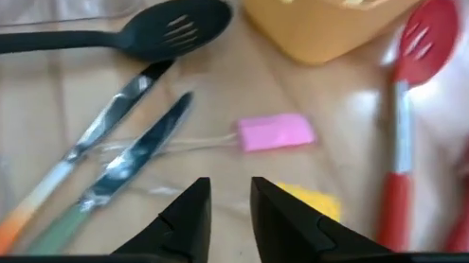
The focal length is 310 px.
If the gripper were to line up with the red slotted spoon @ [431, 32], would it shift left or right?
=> right
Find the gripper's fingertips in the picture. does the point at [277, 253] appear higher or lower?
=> lower
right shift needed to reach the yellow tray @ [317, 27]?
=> yes
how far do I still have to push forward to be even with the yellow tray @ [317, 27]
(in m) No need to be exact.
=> 0.17
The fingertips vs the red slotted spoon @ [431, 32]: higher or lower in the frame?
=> lower
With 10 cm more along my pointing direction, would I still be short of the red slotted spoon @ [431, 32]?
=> yes
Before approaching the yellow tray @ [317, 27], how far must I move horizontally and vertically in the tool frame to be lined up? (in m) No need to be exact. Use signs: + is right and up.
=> (0.08, 0.06)
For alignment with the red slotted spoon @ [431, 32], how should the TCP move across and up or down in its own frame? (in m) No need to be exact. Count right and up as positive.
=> (0.21, 0.05)
